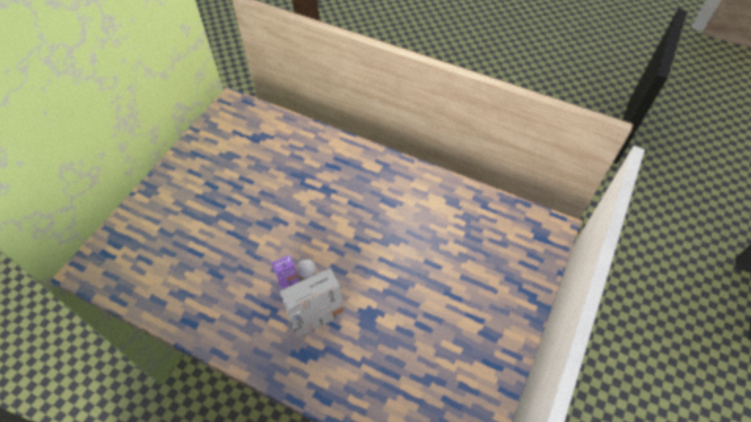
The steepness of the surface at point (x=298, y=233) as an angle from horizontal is 0 degrees.
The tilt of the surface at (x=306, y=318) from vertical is 0 degrees.
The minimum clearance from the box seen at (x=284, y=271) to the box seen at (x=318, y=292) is 5.6 centimeters.
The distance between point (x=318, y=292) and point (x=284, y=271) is 10.8 centimeters.
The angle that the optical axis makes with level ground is 56 degrees.
